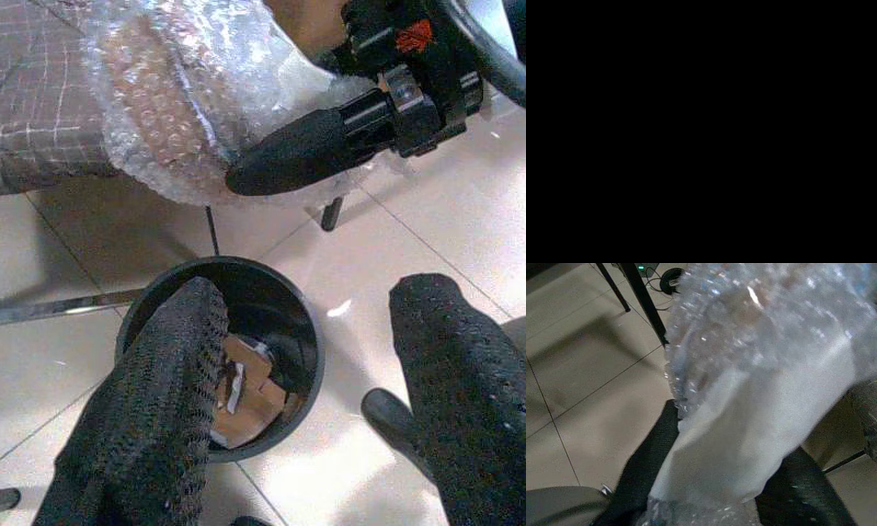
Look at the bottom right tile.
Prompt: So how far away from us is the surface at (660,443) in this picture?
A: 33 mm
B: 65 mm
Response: B

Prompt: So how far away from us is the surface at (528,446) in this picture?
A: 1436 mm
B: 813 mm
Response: B

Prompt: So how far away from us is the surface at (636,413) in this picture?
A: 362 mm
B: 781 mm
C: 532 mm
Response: B

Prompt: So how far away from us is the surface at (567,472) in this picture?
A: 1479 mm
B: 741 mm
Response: B

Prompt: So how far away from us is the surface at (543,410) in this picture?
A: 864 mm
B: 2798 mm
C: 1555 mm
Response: A

